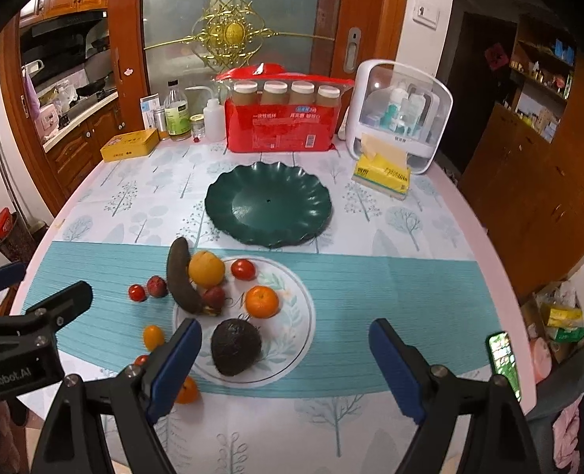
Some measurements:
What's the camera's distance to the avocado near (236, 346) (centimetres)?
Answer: 24.0 cm or so.
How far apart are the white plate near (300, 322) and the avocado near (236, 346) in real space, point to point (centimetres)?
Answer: About 10.9 cm.
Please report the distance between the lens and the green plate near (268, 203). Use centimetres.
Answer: It's about 46.7 cm away.
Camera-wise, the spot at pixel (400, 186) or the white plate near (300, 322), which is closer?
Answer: The white plate near (300, 322) is closer.
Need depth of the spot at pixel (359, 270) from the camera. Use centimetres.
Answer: Looks like 38.8 cm.
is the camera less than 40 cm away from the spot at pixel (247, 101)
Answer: No.
